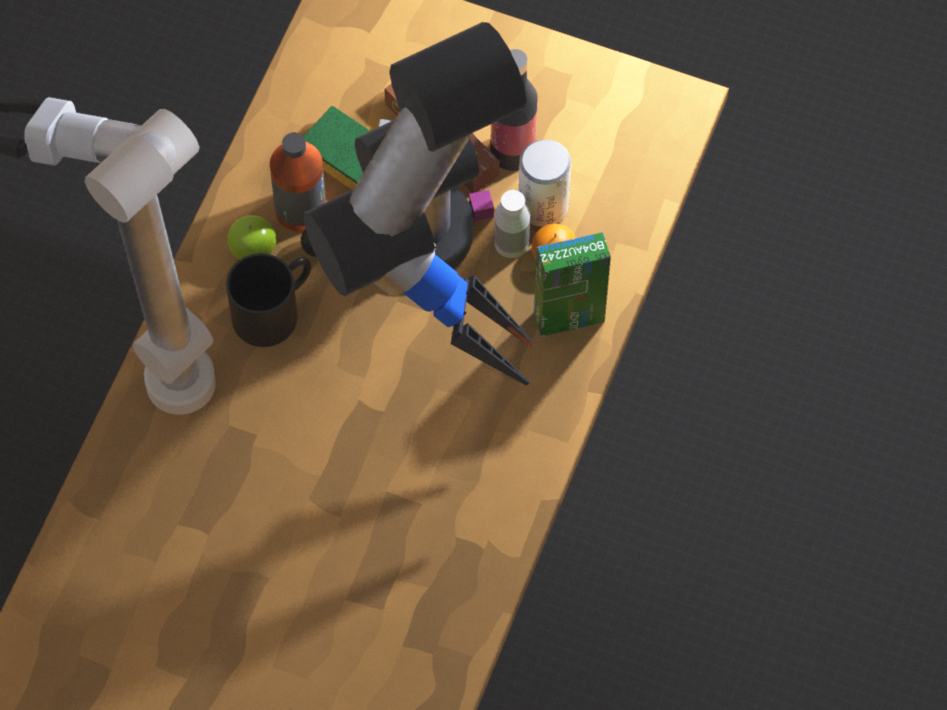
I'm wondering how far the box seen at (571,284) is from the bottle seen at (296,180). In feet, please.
approximately 1.2 ft
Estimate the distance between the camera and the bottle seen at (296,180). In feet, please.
approximately 12.5 ft
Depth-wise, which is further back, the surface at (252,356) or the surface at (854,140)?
the surface at (854,140)
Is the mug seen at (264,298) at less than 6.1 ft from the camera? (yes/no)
no
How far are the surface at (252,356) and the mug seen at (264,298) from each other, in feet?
approximately 0.3 ft
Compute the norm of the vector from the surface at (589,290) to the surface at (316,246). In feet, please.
approximately 1.3 ft
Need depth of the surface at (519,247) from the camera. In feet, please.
approximately 12.7 ft
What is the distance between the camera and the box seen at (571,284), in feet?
approximately 12.2 ft
